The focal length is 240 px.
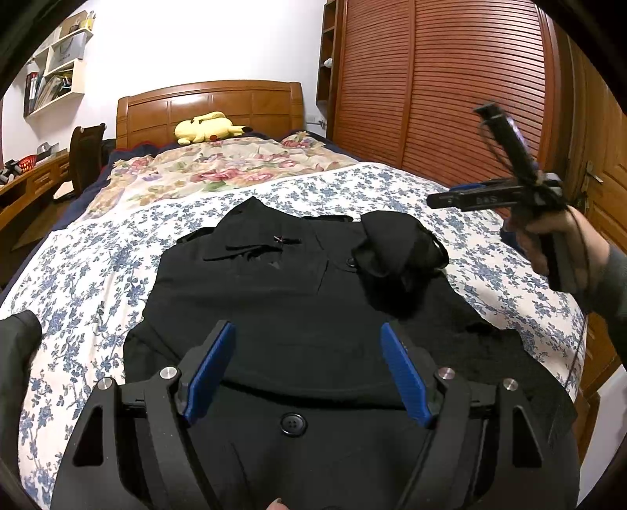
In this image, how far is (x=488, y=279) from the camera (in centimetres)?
36.0

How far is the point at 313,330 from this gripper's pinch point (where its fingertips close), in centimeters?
13.7

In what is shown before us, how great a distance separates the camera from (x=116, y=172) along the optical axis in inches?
35.27

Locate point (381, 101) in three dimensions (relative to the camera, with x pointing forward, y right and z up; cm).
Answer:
(98.4, 37.7, 82.2)

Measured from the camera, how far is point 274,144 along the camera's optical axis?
1315 millimetres

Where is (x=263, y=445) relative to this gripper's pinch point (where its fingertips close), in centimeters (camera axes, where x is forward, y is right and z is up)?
(1.8, -3.3, -10.7)

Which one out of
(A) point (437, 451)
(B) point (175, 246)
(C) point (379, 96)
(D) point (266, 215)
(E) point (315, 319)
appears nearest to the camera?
(A) point (437, 451)

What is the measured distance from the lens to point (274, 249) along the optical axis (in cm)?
39.3

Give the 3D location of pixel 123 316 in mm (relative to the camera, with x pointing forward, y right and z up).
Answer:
(247, -243, -69)

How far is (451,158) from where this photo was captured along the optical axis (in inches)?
29.39

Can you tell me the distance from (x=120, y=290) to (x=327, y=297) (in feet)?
1.009

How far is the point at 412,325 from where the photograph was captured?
271mm

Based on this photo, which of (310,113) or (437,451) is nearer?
(437,451)

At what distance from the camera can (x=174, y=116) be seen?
119.5 centimetres

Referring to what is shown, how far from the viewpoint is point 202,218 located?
0.501m

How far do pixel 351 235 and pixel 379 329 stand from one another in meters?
0.203

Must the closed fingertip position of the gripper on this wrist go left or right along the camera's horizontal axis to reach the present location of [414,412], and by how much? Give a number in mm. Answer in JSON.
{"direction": "right", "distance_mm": 37}

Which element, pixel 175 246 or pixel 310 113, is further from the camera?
pixel 310 113

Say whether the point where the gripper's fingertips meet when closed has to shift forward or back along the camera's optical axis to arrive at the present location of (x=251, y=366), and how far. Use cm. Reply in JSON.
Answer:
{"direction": "forward", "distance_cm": 8.5}

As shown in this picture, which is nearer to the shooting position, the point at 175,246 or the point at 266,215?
the point at 175,246

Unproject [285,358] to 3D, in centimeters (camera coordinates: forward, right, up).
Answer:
(22.8, -2.2, -9.4)

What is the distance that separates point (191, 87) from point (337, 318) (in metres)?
1.727

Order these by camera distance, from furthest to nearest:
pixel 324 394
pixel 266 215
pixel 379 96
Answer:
pixel 379 96 → pixel 266 215 → pixel 324 394

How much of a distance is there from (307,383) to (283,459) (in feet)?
0.253

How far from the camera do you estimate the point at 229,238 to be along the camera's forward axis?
39.0cm

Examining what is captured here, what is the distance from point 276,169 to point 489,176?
0.797 m

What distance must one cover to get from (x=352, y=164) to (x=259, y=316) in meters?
0.736
